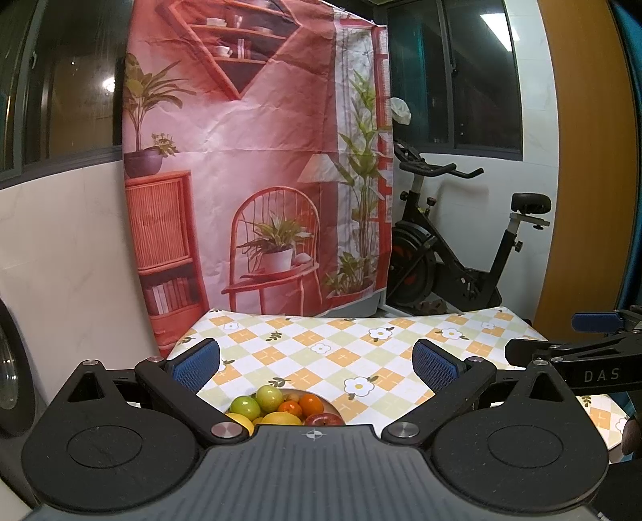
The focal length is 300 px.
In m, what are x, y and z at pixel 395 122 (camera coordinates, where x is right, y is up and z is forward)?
(0.550, 1.025, 1.844)

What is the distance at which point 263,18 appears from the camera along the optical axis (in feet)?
2.667

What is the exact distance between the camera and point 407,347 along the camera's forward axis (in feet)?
2.086

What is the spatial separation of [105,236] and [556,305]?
169.9 centimetres

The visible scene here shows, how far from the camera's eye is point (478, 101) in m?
1.387

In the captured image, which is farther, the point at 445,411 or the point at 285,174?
the point at 285,174

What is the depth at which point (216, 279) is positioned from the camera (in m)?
1.019

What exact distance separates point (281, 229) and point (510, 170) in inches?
48.79

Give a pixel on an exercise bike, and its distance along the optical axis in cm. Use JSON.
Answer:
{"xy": [446, 252], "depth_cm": 145.5}

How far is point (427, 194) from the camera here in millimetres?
1570

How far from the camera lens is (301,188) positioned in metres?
1.158

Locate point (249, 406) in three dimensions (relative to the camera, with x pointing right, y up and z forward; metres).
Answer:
(-0.101, -0.208, 0.418)

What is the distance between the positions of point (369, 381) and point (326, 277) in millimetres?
854

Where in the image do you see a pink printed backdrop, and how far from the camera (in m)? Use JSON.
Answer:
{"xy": [257, 160], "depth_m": 1.001}

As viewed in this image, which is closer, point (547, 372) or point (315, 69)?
point (547, 372)

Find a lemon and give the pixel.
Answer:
[281,419]

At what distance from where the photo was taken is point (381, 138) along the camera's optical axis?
137.4 centimetres

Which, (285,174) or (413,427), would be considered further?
(285,174)

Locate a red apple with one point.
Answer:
(323, 420)

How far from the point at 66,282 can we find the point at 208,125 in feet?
2.672

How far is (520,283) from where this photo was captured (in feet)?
4.525
